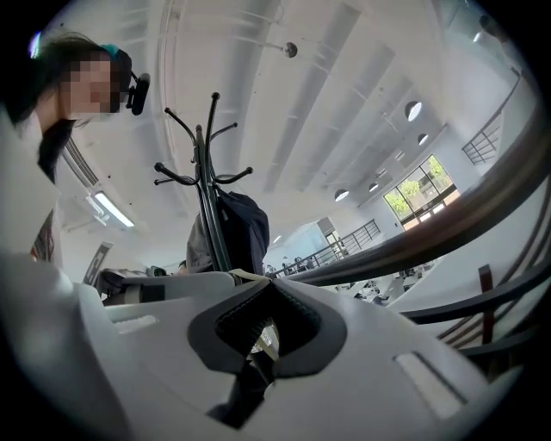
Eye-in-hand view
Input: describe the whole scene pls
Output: The camera looks up into a large room with a white ceiling, hanging lights and a window with greenery outside. A black coat stand with dark and grey fabric hanging on it is near the centre, and a person wearing a black device on their head is at the upper left. Pale gripper parts with a black centre fill the bottom, and dark curved railings run along the right.
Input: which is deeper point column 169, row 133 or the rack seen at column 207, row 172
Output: point column 169, row 133
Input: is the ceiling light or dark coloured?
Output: light, mostly white
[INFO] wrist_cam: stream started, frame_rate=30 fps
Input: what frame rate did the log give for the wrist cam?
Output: The log gives a frame rate of 30 fps.
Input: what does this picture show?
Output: A fisheye wrist-camera view of a bright indoor space, with a black coat stand in the middle, a person at the upper left and pale gripper parts in the foreground.
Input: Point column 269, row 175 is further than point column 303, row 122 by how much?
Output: 1.23 meters
